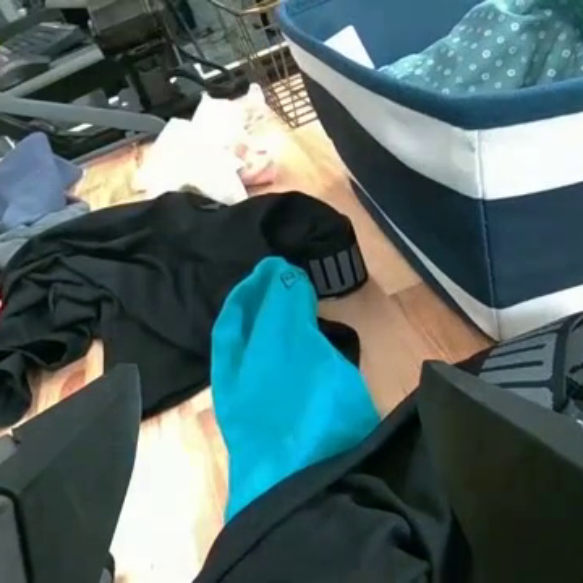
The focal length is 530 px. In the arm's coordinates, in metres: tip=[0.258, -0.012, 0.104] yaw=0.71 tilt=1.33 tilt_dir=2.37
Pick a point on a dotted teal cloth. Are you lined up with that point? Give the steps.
Dotted teal cloth: at (520, 51)
Spot straight below the gripper: (362, 552)
Gap right in the picture ≈ 0.126 m
Gap up in the picture ≈ 0.191 m
Picture right, in the arm's axes = (cos(yaw), sin(yaw)) = (cos(0.71), sin(0.71)) = (0.758, 0.652)
Picture up, in the arm's axes = (-sin(yaw), cos(yaw)) = (-0.652, 0.758)
Move = gap right × picture right + gap up × picture up = 0.126 × (0.758, 0.652) + 0.191 × (-0.652, 0.758) = (-0.029, 0.227) m
Goal = tip + move = (0.258, -0.012) + (-0.029, 0.227) = (0.229, 0.215) m
Distance to move = √((-0.029)² + 0.227²) = 0.229 m
Lined up (within 0.02 m)? 0.229 ≥ 0.02, so no
